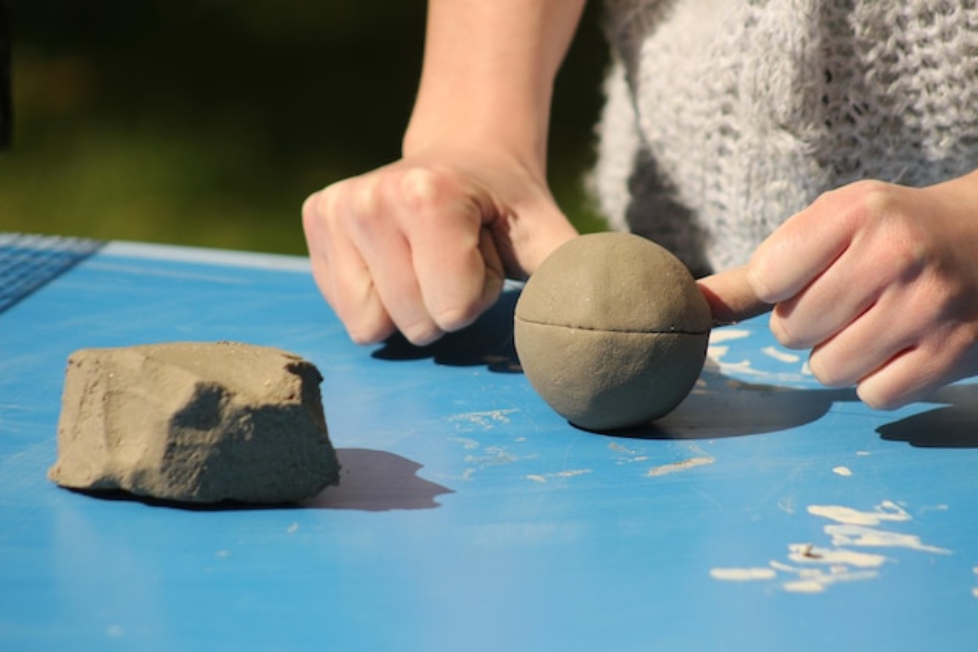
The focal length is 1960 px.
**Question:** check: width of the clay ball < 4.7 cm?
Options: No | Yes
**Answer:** No

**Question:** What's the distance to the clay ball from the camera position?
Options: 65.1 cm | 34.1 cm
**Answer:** 65.1 cm

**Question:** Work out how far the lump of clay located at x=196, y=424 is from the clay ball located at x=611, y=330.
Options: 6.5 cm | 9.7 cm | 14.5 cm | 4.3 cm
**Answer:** 14.5 cm

